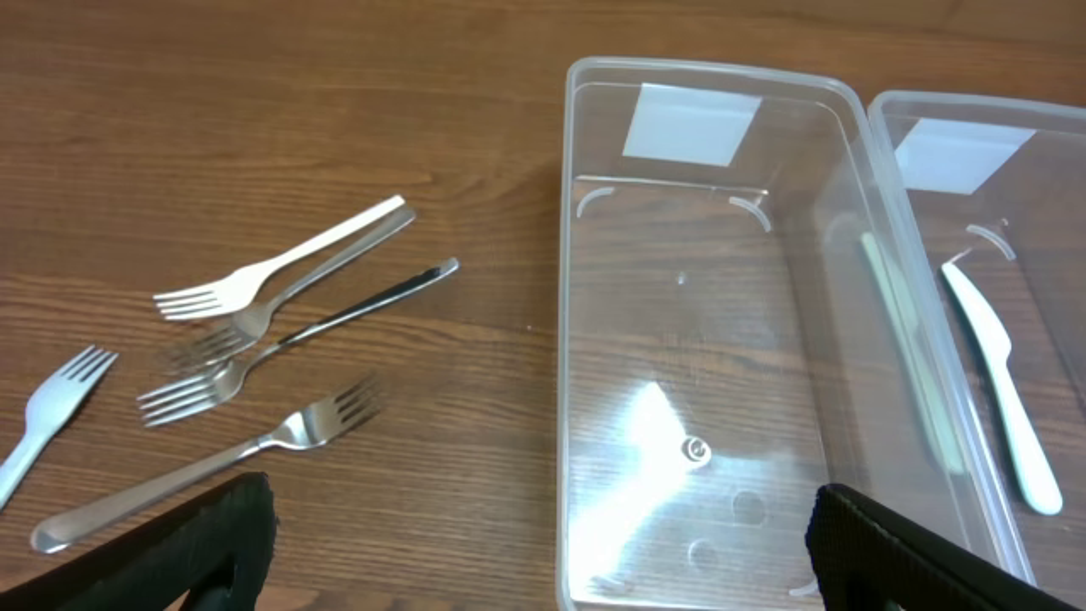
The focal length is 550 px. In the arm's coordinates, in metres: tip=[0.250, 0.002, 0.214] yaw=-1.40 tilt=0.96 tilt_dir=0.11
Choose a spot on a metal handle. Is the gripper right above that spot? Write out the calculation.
Metal handle: at (99, 515)
Spot straight below the gripper: (506, 573)
Gap right in the picture: about -0.215 m
Gap up in the picture: about 0.024 m
Picture right, in the arm's axes = (cos(yaw), sin(yaw)) = (cos(-1.40), sin(-1.40)) = (0.170, -0.985)
Picture up, in the arm's axes = (-sin(yaw), cos(yaw)) = (0.985, 0.170)
Move = gap right * picture right + gap up * picture up = -0.215 * (0.170, -0.985) + 0.024 * (0.985, 0.170) = (-0.013, 0.216) m
Goal = tip + move = (0.250, 0.002) + (-0.013, 0.216) = (0.237, 0.218) m
Length of the move = sqrt((-0.013)^2 + 0.216^2) = 0.216 m
Lined up (within 0.02 m)? 0.216 >= 0.02, so no
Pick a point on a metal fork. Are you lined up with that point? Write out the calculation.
Metal fork: at (314, 425)
Spot straight below the gripper: (506, 573)
Gap right in the picture: about -0.113 m
Gap up in the picture: about 0.075 m
Picture right, in the arm's axes = (cos(yaw), sin(yaw)) = (cos(-1.40), sin(-1.40)) = (0.170, -0.985)
Picture up, in the arm's axes = (-sin(yaw), cos(yaw)) = (0.985, 0.170)
Move = gap right * picture right + gap up * picture up = -0.113 * (0.170, -0.985) + 0.075 * (0.985, 0.170) = (0.055, 0.124) m
Goal = tip + move = (0.250, 0.002) + (0.055, 0.124) = (0.305, 0.126) m
Length of the move = sqrt(0.055^2 + 0.124^2) = 0.136 m
Lined up (within 0.02 m)? 0.136 >= 0.02, so no
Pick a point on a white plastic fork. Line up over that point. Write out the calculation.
White plastic fork: at (224, 296)
Spot straight below the gripper: (506, 573)
Gap right in the picture: about -0.185 m
Gap up in the picture: about 0.156 m
Picture right, in the arm's axes = (cos(yaw), sin(yaw)) = (cos(-1.40), sin(-1.40)) = (0.170, -0.985)
Picture up, in the arm's axes = (-sin(yaw), cos(yaw)) = (0.985, 0.170)
Move = gap right * picture right + gap up * picture up = -0.185 * (0.170, -0.985) + 0.156 * (0.985, 0.170) = (0.122, 0.209) m
Goal = tip + move = (0.250, 0.002) + (0.122, 0.209) = (0.372, 0.211) m
Length of the move = sqrt(0.122^2 + 0.209^2) = 0.242 m
Already lined up (within 0.02 m)? 0.242 >= 0.02, so no
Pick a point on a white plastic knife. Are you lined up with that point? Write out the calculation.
White plastic knife: at (1039, 484)
Spot straight below the gripper: (506, 573)
Gap right in the picture: about 0.316 m
Gap up in the picture: about 0.051 m
Picture right, in the arm's axes = (cos(yaw), sin(yaw)) = (cos(-1.40), sin(-1.40)) = (0.170, -0.985)
Picture up, in the arm's axes = (-sin(yaw), cos(yaw)) = (0.985, 0.170)
Move = gap right * picture right + gap up * picture up = 0.316 * (0.170, -0.985) + 0.051 * (0.985, 0.170) = (0.104, -0.303) m
Goal = tip + move = (0.250, 0.002) + (0.104, -0.303) = (0.354, -0.301) m
Length of the move = sqrt(0.104^2 + (-0.303)^2) = 0.320 m
Lined up (within 0.02 m)? 0.320 >= 0.02, so no
